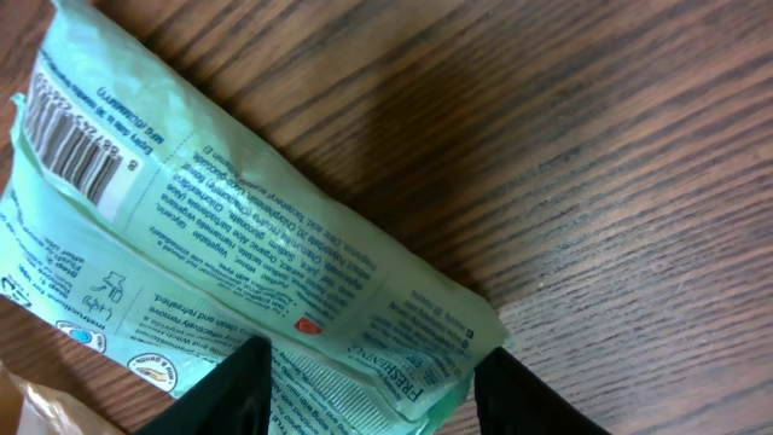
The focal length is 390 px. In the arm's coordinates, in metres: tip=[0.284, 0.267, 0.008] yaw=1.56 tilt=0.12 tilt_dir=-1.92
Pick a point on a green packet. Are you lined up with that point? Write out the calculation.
Green packet: pixel (181, 249)
Spot straight below the gripper: (381, 359)
Error right in the picture ~ -0.039 m
Error up in the picture ~ 0.033 m
Picture right, in the arm's axes = (cos(yaw), sin(yaw)) = (cos(1.56), sin(1.56)) = (0.011, 1.000)
Picture up, in the arm's axes = (-sin(yaw), cos(yaw)) = (-1.000, 0.011)
Move = error right * picture right + error up * picture up = -0.039 * (0.011, 1.000) + 0.033 * (-1.000, 0.011) = (-0.033, -0.039) m
New position = tip + move = (0.284, 0.267) + (-0.033, -0.039) = (0.251, 0.228) m
Distance to move = sqrt((-0.033)**2 + (-0.039)**2) = 0.051 m
Lined up (within 0.02 m)? 0.051 >= 0.02, so no
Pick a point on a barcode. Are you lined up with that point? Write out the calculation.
Barcode: pixel (79, 155)
Spot straight below the gripper: (381, 359)
Error right in the picture ~ -0.058 m
Error up in the picture ~ 0.051 m
Picture right, in the arm's axes = (cos(yaw), sin(yaw)) = (cos(1.56), sin(1.56)) = (0.011, 1.000)
Picture up, in the arm's axes = (-sin(yaw), cos(yaw)) = (-1.000, 0.011)
Move = error right * picture right + error up * picture up = -0.058 * (0.011, 1.000) + 0.051 * (-1.000, 0.011) = (-0.052, -0.057) m
New position = tip + move = (0.284, 0.267) + (-0.052, -0.057) = (0.232, 0.210) m
Distance to move = sqrt((-0.052)**2 + (-0.057)**2) = 0.077 m
Lined up (within 0.02 m)? 0.077 >= 0.02, so no
